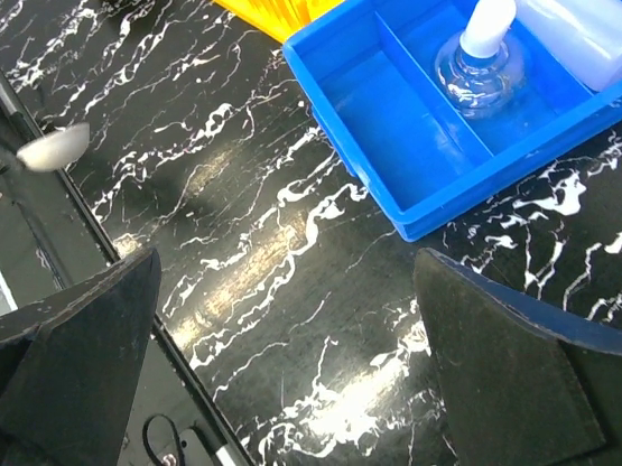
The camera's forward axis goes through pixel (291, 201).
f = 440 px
Q: Give me the position of the translucent white squeeze bottle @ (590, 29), taking the gripper's closed fingertip point as the reference, in centimeters along the camera axes (x right, y up, z backward).
A: 23.4, 15.3, -18.8
